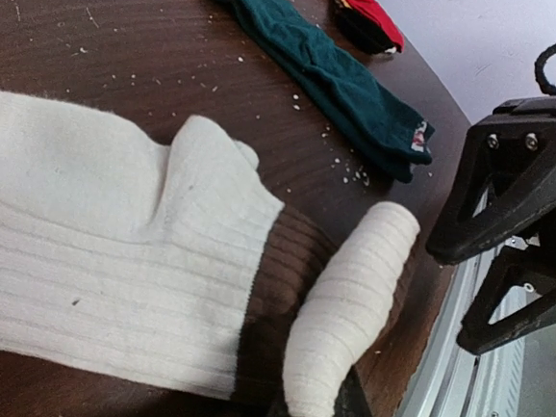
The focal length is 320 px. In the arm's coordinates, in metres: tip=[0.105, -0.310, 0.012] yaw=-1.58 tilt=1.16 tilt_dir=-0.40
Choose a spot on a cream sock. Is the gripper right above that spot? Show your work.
Cream sock: at (342, 316)
Going straight down, the gripper lands at: (286, 380)
Offset right in the image ≈ -0.006 m (measured parallel to the ground, though from here the point appears right of the landing spot)
Offset up in the image ≈ 0.016 m
Image right, in the arm's axes = (cos(yaw), sin(yaw)) = (cos(-1.58), sin(-1.58)) = (-0.009, -1.000)
Image up, in the arm's axes = (-sin(yaw), cos(yaw)) = (1.000, -0.009)
Move = offset right × image right + offset up × image up = -0.006 × (-0.009, -1.000) + 0.016 × (1.000, -0.009) = (0.016, 0.006) m
Target = tip + move = (0.105, -0.310) + (0.016, 0.006) = (0.121, -0.304) m
Length of the move = √(0.016² + 0.006²) = 0.017 m
Lined up (within 0.02 m)? 0.017 < 0.02, so yes
